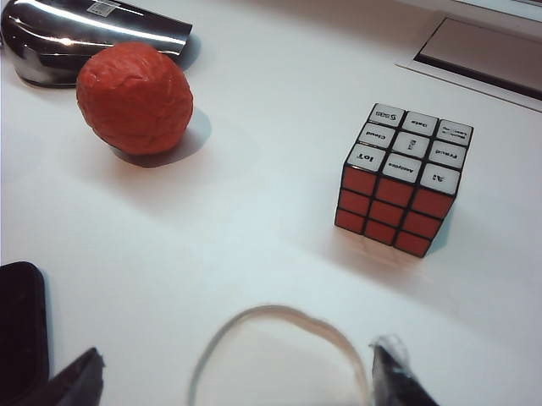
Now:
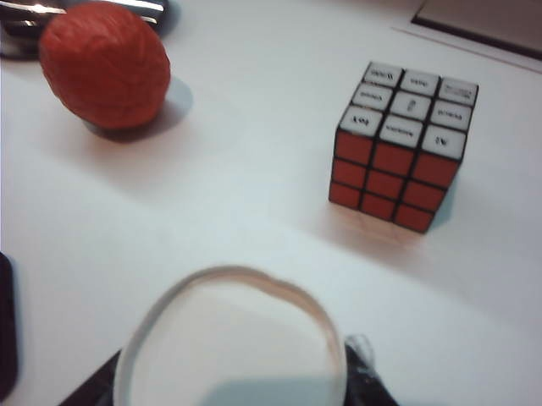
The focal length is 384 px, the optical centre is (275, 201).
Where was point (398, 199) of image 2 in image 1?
[398, 226]
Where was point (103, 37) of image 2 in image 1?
[137, 77]
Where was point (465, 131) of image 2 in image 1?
[459, 169]
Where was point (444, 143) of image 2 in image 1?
[440, 179]
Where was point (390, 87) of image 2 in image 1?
[393, 127]
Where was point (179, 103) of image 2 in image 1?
[199, 130]
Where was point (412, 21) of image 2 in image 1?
[414, 59]
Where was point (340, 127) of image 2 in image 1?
[347, 162]
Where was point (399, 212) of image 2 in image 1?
[399, 238]
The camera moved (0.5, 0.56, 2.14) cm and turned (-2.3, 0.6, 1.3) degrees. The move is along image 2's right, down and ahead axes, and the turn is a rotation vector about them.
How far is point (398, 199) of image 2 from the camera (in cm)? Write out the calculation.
Match in image 1: (398, 226)
Lens distortion: small
With the camera's turn undone = (398, 226) rotated by (2.3, -0.6, -1.3) degrees = (394, 208)
Disparity in y = 208 - 199 = 9 px, too small to triangulate
Depth by eye ≈ 20.2 cm
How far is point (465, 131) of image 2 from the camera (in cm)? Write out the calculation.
Match in image 1: (459, 169)
Lens distortion: small
With the camera's turn undone = (459, 169) rotated by (2.3, -0.6, -1.3) degrees = (454, 149)
Disparity in y = 149 - 131 = 18 px
Pixels from centre = 149 - 201 = -52 px
Depth = (focal length * move down - pixels from centre * move ahead) / disparity = (384 * 0.56 - (-52) * 2.14) / 18 = (215.04 - (-111.28)) / 18 = 326.32 / 18 = 18.1 cm
